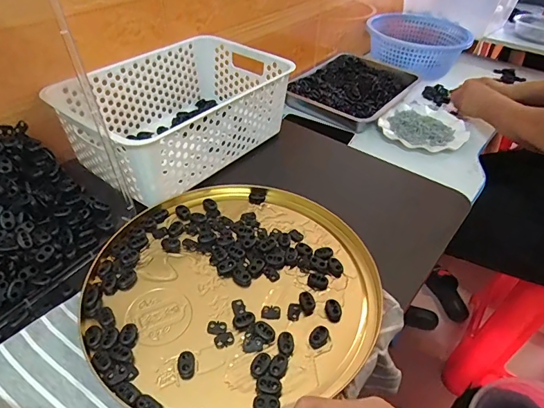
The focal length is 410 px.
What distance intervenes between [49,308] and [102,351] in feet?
0.275

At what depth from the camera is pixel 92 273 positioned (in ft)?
1.439

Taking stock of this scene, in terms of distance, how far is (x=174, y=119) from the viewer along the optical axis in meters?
0.683

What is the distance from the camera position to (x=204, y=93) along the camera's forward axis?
753 millimetres

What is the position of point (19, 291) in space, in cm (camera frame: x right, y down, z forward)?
(-24.9, 8.6, 40.2)

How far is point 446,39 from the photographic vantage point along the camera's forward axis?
1.229 meters

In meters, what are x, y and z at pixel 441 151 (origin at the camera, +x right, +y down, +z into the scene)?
(0.347, -0.108, 0.833)

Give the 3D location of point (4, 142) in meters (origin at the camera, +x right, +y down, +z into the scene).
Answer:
(-0.309, -0.072, 0.472)

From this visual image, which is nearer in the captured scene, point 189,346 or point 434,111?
point 189,346

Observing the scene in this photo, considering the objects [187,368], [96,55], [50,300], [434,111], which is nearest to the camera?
[187,368]

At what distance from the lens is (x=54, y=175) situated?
19.12 inches

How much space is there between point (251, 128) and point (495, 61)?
39.84 inches

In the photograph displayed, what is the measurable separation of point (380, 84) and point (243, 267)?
0.749 m

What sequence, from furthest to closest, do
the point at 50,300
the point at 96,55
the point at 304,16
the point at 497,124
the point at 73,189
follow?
the point at 304,16, the point at 497,124, the point at 96,55, the point at 73,189, the point at 50,300

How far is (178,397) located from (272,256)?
0.172 meters

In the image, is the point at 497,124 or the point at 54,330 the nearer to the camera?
the point at 54,330

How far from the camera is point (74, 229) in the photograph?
18.19 inches

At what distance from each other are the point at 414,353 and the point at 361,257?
0.931 meters

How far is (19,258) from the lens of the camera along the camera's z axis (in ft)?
1.364

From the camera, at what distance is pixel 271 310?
40.7cm

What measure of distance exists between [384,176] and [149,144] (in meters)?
0.357

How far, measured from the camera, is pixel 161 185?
0.507 m

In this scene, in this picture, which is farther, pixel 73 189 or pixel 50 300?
pixel 73 189
